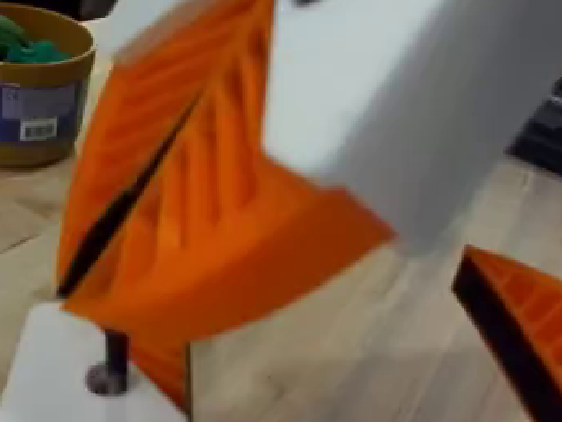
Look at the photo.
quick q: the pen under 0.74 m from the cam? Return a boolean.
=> Pen not found
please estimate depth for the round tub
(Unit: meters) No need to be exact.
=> 0.42
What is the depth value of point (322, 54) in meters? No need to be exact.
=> 0.10
